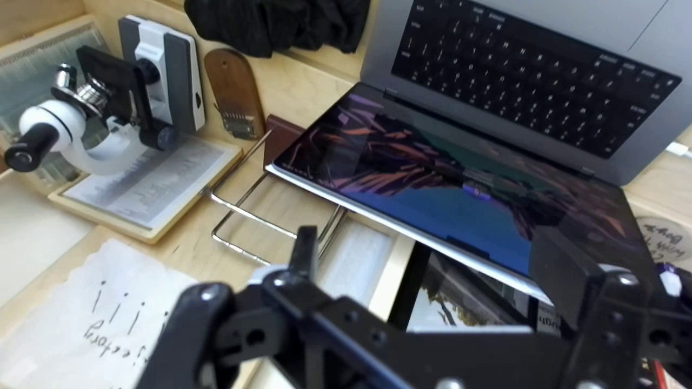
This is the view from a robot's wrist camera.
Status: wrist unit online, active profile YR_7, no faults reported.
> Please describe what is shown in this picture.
An open laptop lies upside down from the camera's viewpoint among a microscope, a handwritten sheet of paper, a metal wire frame and other items, with black gripper parts in the foreground.
> is point (621, 207) more distant from the lens than point (204, 68)
Return a boolean.
false
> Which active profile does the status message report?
Profile YR_7
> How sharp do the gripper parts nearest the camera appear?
The nearest gripper parts appear blurred and out of focus.
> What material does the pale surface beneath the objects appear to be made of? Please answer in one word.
Wood
